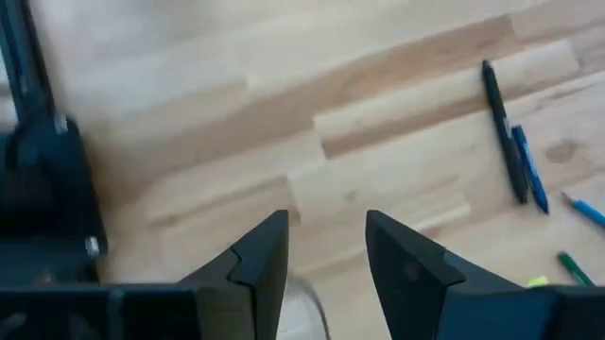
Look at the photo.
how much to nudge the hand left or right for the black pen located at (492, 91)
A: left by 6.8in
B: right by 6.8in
B
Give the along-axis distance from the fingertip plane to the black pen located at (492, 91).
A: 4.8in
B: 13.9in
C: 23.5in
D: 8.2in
D
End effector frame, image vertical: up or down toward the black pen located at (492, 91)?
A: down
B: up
B
